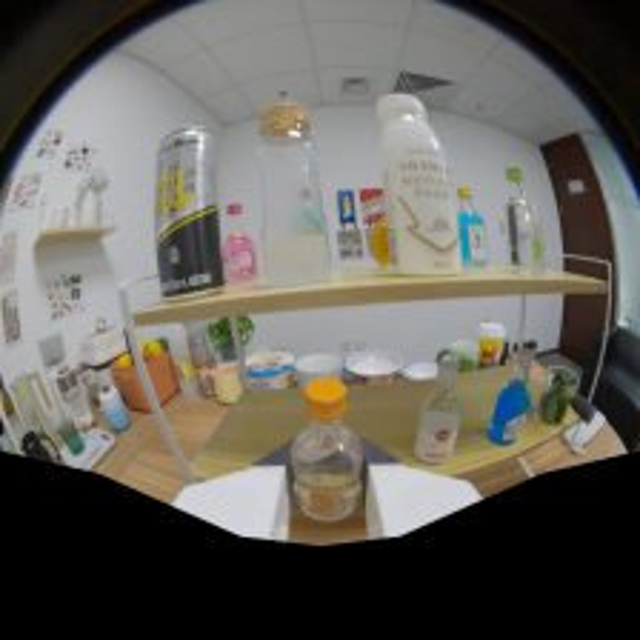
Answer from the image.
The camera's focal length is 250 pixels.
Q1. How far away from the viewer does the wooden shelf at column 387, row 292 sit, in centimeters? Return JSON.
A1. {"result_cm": 13.4}

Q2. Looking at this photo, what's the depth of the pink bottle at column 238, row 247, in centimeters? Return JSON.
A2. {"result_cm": 26.1}

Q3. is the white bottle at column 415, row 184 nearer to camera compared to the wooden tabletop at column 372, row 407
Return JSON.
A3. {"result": true}

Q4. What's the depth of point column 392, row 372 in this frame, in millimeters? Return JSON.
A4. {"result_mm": 569}

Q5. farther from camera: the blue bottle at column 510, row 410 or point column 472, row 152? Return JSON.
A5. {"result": "point column 472, row 152"}

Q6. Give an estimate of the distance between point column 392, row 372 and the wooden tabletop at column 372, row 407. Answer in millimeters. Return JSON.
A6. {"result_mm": 288}

